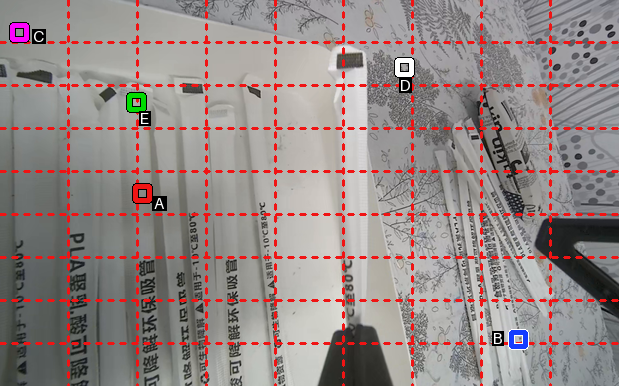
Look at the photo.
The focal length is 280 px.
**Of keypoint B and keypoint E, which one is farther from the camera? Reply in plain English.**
Keypoint B is deeper.

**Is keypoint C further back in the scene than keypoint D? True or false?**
false

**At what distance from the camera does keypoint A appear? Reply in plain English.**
That's 14.6 cm.

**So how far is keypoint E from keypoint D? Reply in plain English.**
Roughly 23.4 cm in a straight line.

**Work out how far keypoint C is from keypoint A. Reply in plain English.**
~7.5 cm

